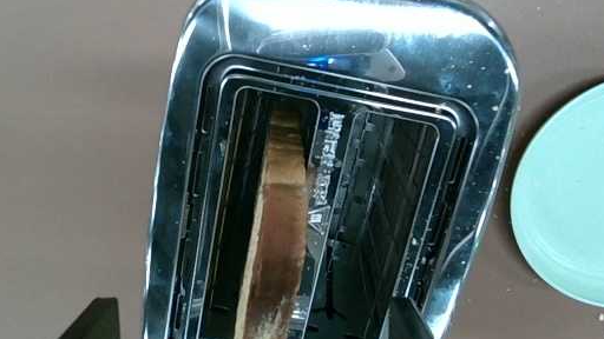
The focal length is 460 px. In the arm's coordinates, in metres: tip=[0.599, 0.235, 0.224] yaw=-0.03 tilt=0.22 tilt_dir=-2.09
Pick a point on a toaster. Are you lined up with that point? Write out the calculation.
Toaster: pixel (394, 70)
Going straight down, the gripper lands at: (257, 300)
Error right in the image ≈ 0.052 m
Error up in the image ≈ 0.078 m
Image right, in the arm's axes = (cos(yaw), sin(yaw)) = (cos(-0.03), sin(-0.03)) = (1.000, -0.030)
Image up, in the arm's axes = (-sin(yaw), cos(yaw)) = (0.030, 1.000)
Move = error right * image right + error up * image up = 0.052 * (1.000, -0.030) + 0.078 * (0.030, 1.000) = (0.054, 0.076) m
Target = tip + move = (0.599, 0.235) + (0.054, 0.076) = (0.653, 0.311) m
Length of the move = sqrt(0.054^2 + 0.076^2) = 0.093 m
Lined up (within 0.02 m)? 0.093 >= 0.02, so no
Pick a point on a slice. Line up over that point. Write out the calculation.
Slice: pixel (271, 279)
Going straight down, the gripper lands at: (257, 300)
Error right in the image ≈ 0.006 m
Error up in the image ≈ 0.008 m
Image right, in the arm's axes = (cos(yaw), sin(yaw)) = (cos(-0.03), sin(-0.03)) = (1.000, -0.030)
Image up, in the arm's axes = (-sin(yaw), cos(yaw)) = (0.030, 1.000)
Move = error right * image right + error up * image up = 0.006 * (1.000, -0.030) + 0.008 * (0.030, 1.000) = (0.006, 0.008) m
Target = tip + move = (0.599, 0.235) + (0.006, 0.008) = (0.605, 0.243) m
Length of the move = sqrt(0.006^2 + 0.008^2) = 0.010 m
Lined up before the move (within 0.02 m)? 0.010 < 0.02, so yes
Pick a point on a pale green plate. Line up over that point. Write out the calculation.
Pale green plate: pixel (585, 179)
Going straight down, the gripper lands at: (257, 300)
Error right in the image ≈ 0.234 m
Error up in the image ≈ -0.037 m, ignoring height (the point only appears above the landing spot because of the viewpoint)
Image right, in the arm's axes = (cos(yaw), sin(yaw)) = (cos(-0.03), sin(-0.03)) = (1.000, -0.030)
Image up, in the arm's axes = (-sin(yaw), cos(yaw)) = (0.030, 1.000)
Move = error right * image right + error up * image up = 0.234 * (1.000, -0.030) + (-0.037) * (0.030, 1.000) = (0.233, -0.044) m
Target = tip + move = (0.599, 0.235) + (0.233, -0.044) = (0.832, 0.191) m
Length of the move = sqrt(0.233^2 + (-0.044)^2) = 0.237 m
Lined up before the move (within 0.02 m)? 0.237 >= 0.02, so no
